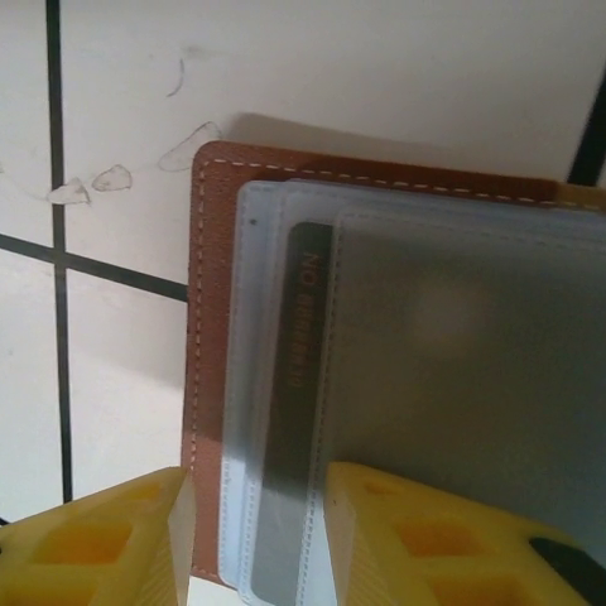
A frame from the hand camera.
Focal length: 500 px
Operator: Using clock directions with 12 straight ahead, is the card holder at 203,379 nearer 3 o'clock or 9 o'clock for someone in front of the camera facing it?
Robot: 3 o'clock
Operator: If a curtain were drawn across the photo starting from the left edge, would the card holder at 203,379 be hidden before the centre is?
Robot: yes
